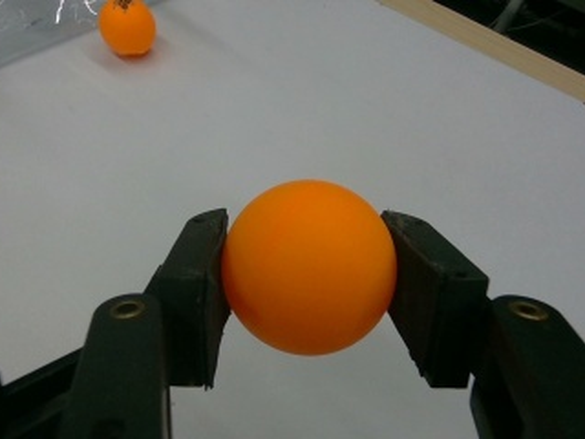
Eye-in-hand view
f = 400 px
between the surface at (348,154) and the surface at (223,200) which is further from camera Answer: The surface at (348,154)
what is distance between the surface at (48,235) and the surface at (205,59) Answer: 7 inches
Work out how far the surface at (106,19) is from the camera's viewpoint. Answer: 11 inches
